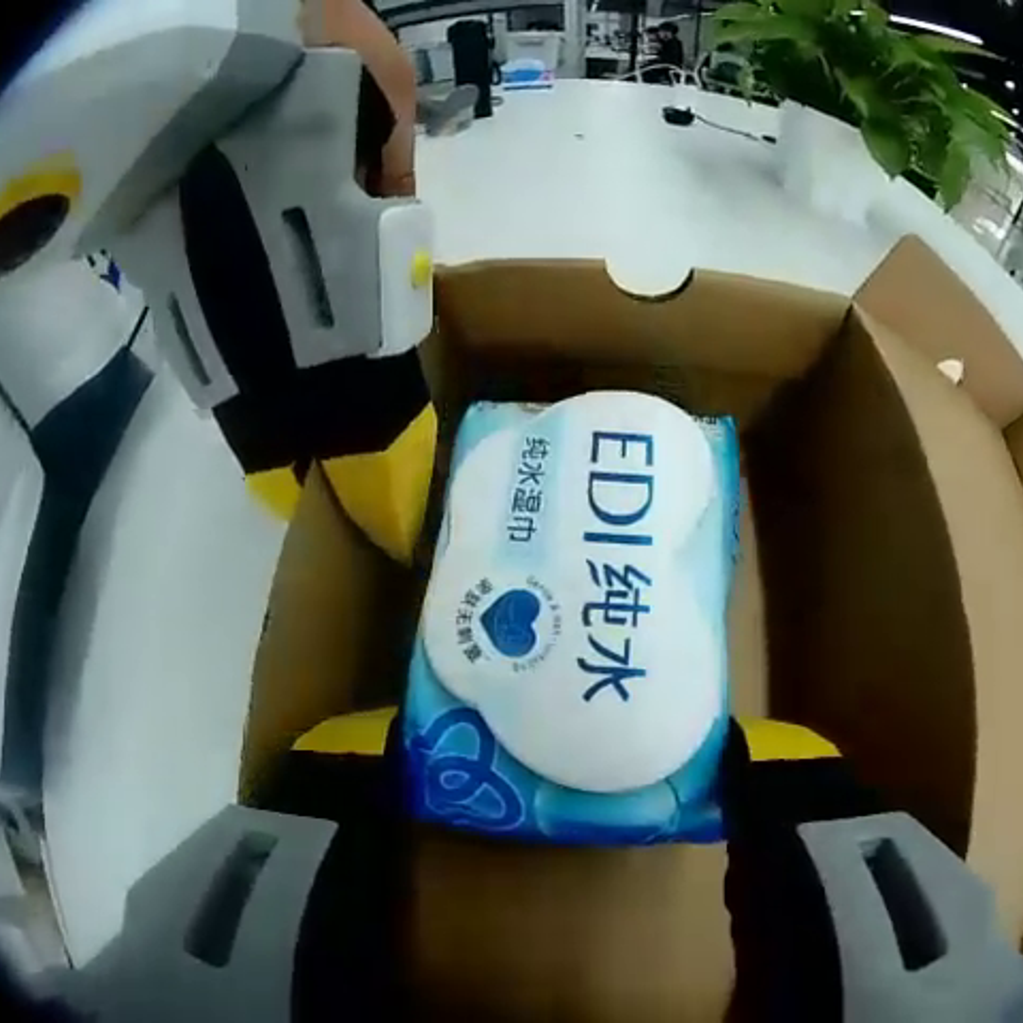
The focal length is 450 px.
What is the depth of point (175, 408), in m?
0.232
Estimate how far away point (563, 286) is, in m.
0.135
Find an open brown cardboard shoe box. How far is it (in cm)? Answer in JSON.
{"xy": [902, 491], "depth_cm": 9.8}
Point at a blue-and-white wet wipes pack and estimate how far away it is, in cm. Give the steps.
Position in the image: (572, 565)
Endpoints: (423, 609), (726, 624)
Span in pixels = sqrt((726 - 423)^2 + (624 - 609)^2) = 303 px
Physical span ≈ 7.5 cm
Distance from the camera = focal length * physical span / span in pixels = 450 * 7.5 / 303 = 11.1 cm
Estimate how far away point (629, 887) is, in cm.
11.6
